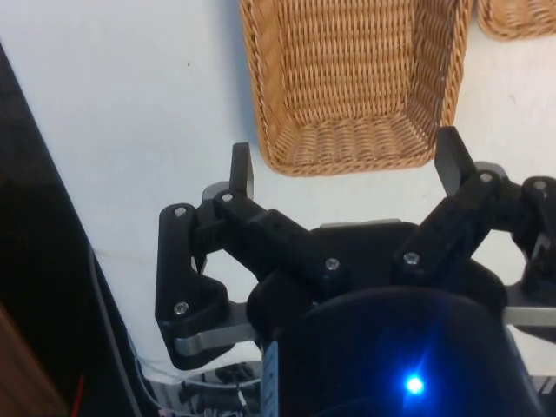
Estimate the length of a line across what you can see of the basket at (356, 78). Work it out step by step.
Actual size: about 20.0 cm
Edges: (252, 88), (459, 88)
Size in pixels = 459 - 252 = 207 px
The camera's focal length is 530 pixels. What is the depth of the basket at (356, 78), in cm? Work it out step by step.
Distance = focal length * actual size / size in pixels = 530 * 20.0 / 207 = 51.2 cm
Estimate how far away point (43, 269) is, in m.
1.557
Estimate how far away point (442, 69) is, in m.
0.510
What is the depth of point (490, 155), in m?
0.658
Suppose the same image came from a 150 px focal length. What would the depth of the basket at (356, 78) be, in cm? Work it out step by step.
Distance = focal length * actual size / size in pixels = 150 * 20.0 / 207 = 14.5 cm
